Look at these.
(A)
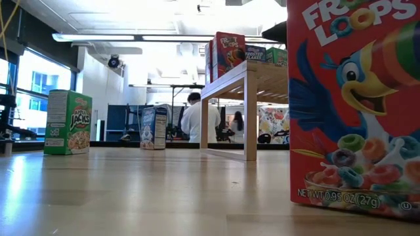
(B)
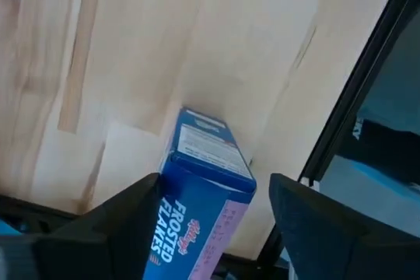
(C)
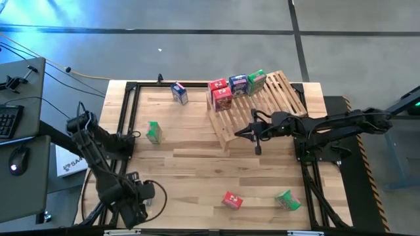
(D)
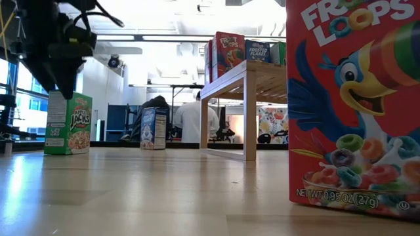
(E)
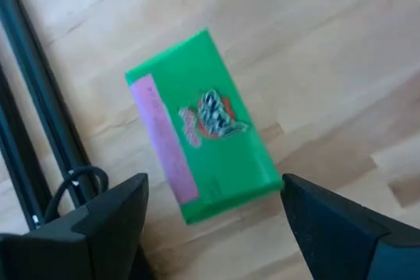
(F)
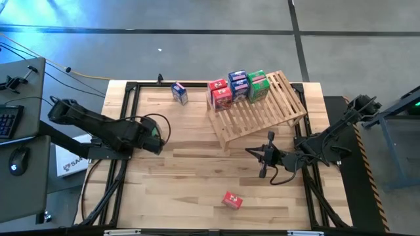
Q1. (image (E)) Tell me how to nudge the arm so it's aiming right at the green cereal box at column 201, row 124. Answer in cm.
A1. left by 0.7 cm, up by 2.5 cm

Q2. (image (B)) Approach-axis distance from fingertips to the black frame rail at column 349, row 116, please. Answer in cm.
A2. 11.8 cm

